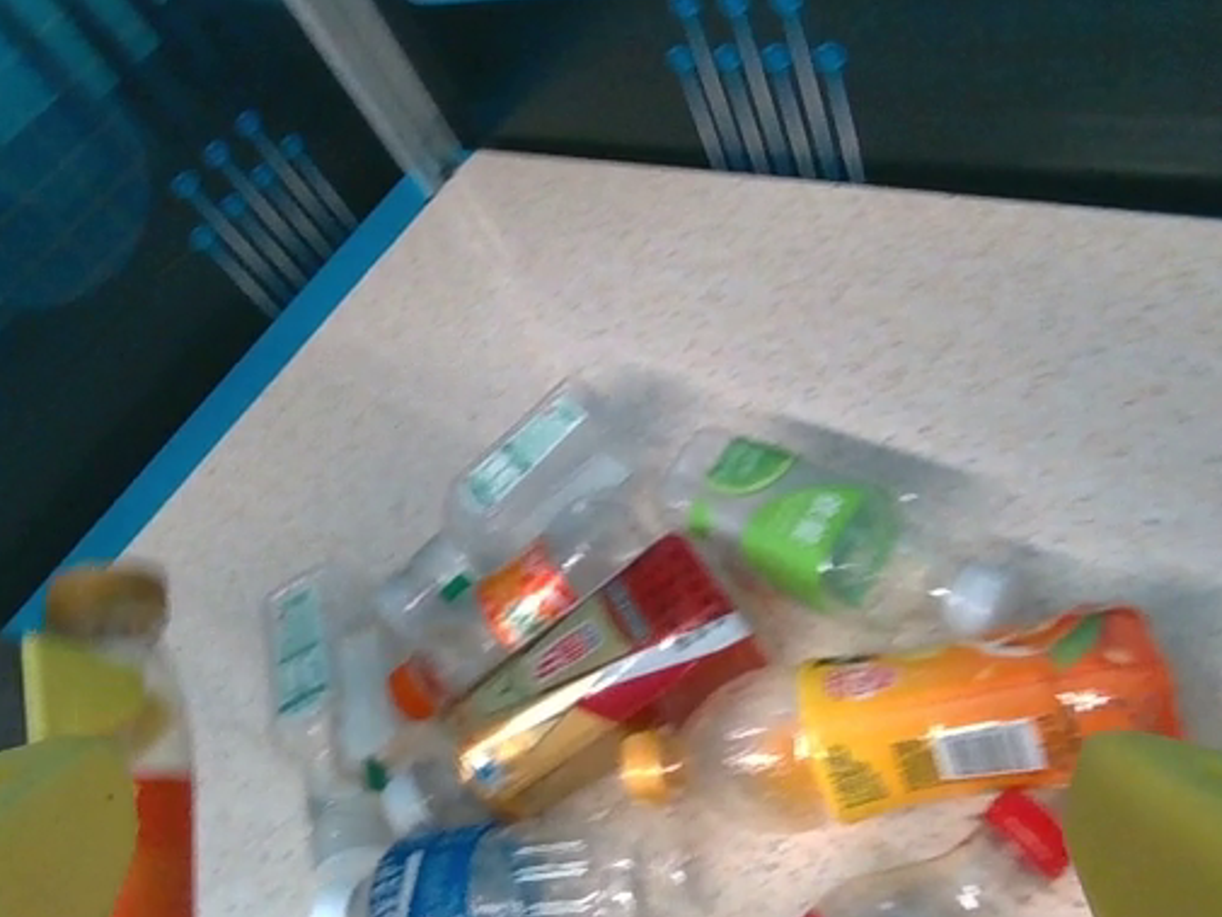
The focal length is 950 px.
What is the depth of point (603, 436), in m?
0.485
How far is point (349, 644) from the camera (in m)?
0.509
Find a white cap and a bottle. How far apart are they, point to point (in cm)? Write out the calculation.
White cap: pixel (983, 589), depth ≈ 37.1 cm
Bottle: pixel (855, 736), depth ≈ 34.1 cm
Gap in the image plane ≈ 7.6 cm
Depth gap = 37.1 - 34.1 = 3.0 cm
Distance = sqrt(gap in the image plane^2 + depth gap^2) = sqrt(7.6^2 + 3.0^2) = 8.2 cm
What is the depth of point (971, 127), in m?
0.541
